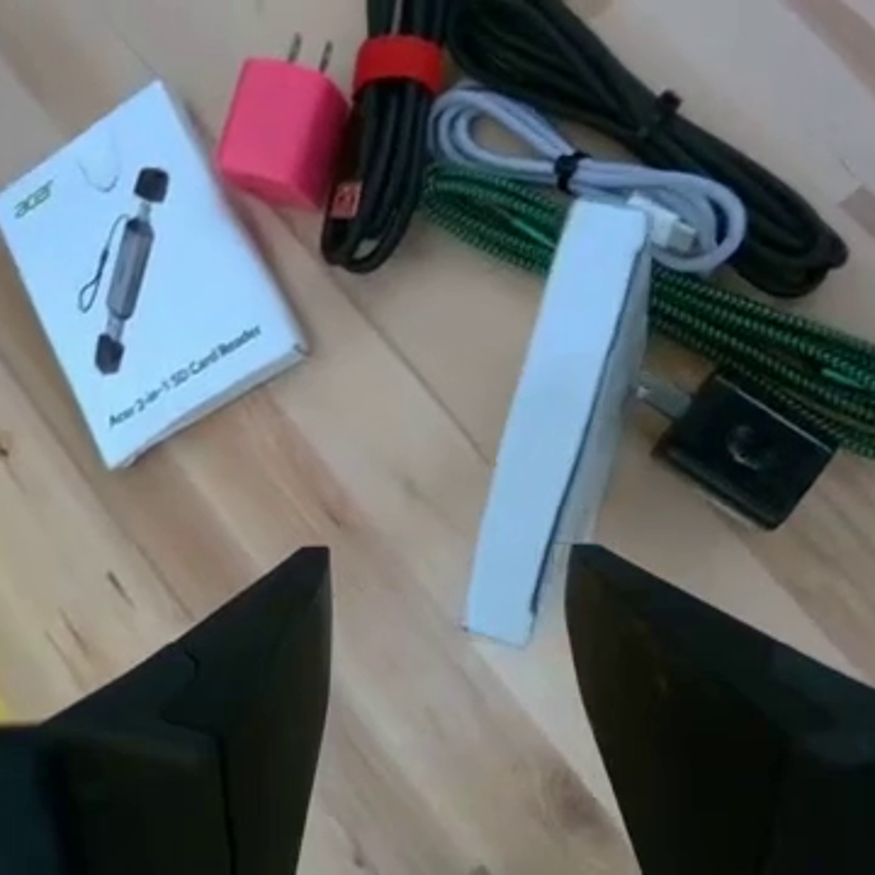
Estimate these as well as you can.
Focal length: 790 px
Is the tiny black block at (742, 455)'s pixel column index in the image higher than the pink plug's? yes
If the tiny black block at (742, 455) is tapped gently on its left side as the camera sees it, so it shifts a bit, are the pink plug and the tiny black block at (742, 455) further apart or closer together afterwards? further apart
